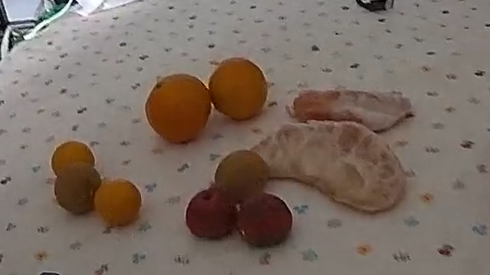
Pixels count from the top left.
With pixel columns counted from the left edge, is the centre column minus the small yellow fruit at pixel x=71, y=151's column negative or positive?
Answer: Positive
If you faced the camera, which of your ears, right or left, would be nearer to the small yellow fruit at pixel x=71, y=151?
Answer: Right
